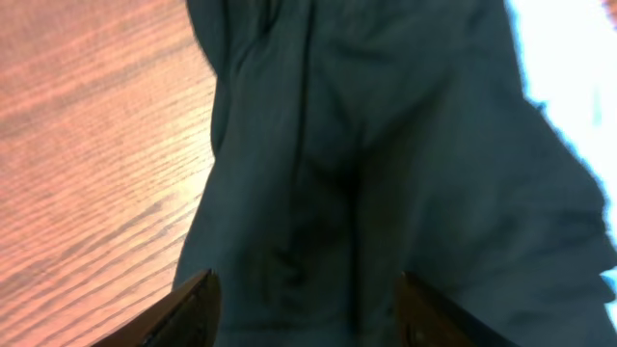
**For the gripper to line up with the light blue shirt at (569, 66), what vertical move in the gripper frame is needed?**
0.052 meters up

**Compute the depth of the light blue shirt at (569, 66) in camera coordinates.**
about 0.179 meters

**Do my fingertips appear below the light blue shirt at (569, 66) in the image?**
yes

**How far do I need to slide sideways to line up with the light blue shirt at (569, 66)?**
0.151 meters to the right

